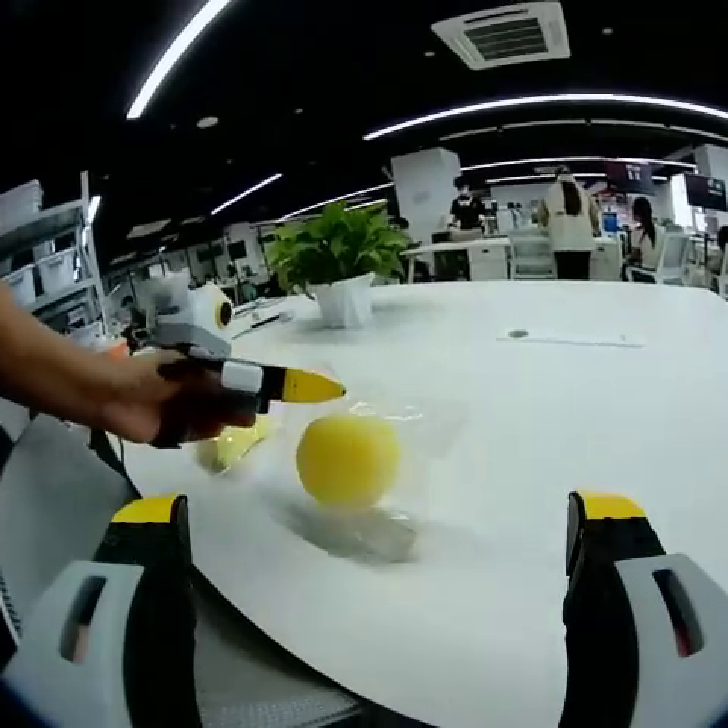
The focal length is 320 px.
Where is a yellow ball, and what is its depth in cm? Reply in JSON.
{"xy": [348, 458], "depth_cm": 24.0}
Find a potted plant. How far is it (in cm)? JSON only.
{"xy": [337, 251], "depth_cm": 66.9}
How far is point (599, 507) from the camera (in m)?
0.075
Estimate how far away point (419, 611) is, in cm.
16.3
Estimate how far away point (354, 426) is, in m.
0.252
